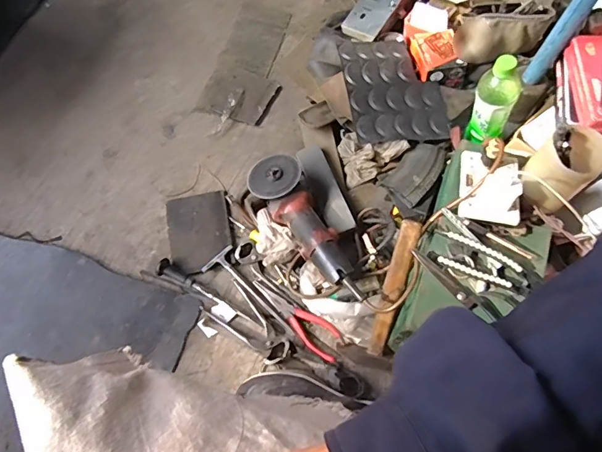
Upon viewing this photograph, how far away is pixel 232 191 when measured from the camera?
0.843 metres

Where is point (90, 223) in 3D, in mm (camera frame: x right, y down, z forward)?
(-371, -5, 807)

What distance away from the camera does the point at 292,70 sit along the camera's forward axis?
0.932 metres

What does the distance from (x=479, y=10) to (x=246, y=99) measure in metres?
0.460

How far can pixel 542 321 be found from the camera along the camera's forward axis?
10.98 inches

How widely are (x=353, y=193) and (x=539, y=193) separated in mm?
297

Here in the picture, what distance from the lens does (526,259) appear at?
648 mm

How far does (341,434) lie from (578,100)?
0.648 m

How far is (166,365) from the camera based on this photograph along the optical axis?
729 millimetres

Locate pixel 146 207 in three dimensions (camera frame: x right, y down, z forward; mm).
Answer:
(-278, -34, 821)

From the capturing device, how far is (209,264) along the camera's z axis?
779mm

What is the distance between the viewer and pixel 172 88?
91.4 centimetres

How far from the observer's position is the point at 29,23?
939 mm

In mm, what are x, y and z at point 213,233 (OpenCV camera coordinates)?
(-153, 13, 795)

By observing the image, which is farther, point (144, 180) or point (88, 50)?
point (88, 50)

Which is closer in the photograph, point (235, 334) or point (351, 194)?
point (235, 334)

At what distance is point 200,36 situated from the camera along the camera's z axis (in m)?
0.961

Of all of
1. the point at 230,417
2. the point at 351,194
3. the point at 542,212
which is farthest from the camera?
the point at 351,194

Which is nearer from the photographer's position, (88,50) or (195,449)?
(195,449)

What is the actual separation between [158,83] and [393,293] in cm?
61.9

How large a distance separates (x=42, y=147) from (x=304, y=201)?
0.501 metres

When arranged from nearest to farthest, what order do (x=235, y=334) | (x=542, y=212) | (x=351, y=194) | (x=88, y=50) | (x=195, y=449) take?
(x=195, y=449) → (x=542, y=212) → (x=235, y=334) → (x=351, y=194) → (x=88, y=50)

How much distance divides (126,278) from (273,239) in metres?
0.257
